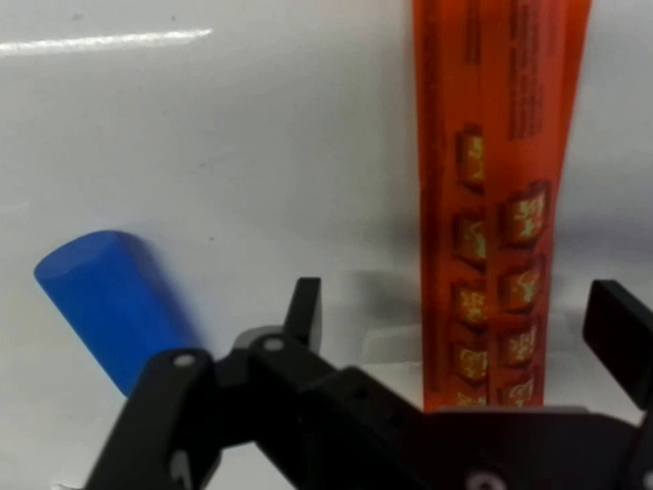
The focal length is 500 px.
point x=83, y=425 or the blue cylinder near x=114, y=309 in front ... The blue cylinder near x=114, y=309
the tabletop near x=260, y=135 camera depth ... 0.17 m
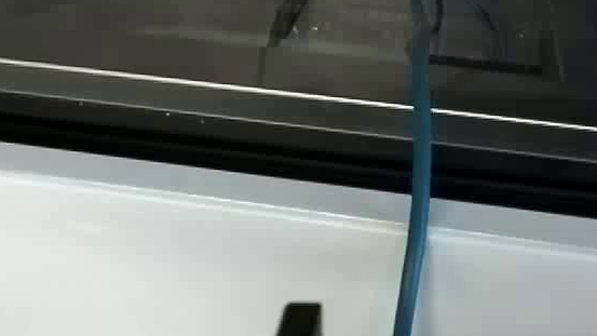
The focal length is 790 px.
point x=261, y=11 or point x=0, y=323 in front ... Point x=0, y=323
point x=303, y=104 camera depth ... 0.43 m
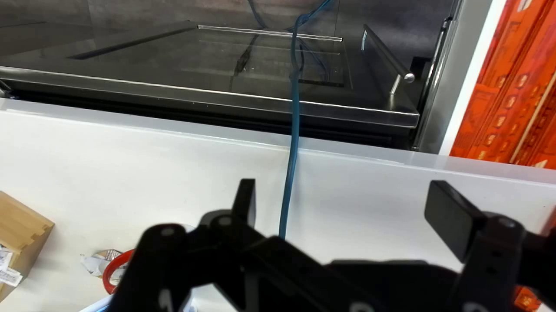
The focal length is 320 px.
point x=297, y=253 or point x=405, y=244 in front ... Point x=297, y=253
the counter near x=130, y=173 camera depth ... 0.43 m
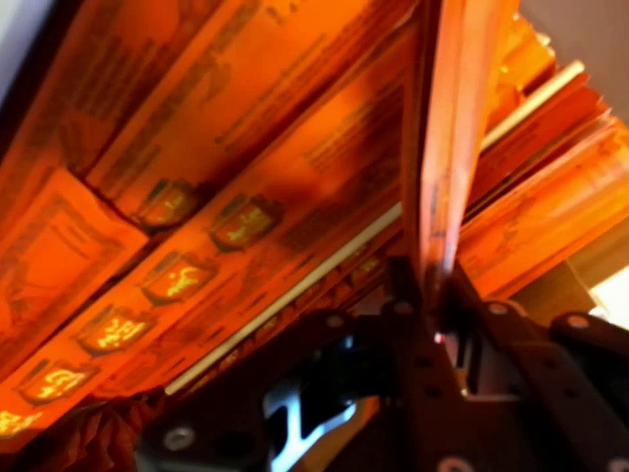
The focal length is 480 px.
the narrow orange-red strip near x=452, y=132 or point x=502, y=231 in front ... The narrow orange-red strip near x=452, y=132
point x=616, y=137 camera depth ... 0.14 m
